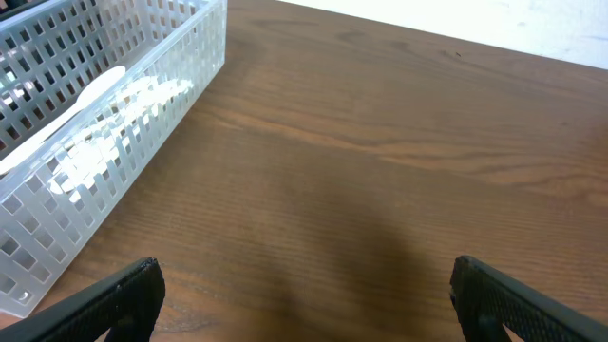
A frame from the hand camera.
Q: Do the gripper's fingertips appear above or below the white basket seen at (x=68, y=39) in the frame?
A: Below
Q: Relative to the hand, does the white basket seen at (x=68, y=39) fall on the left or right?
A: Left
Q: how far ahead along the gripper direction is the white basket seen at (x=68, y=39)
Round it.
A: 25 cm
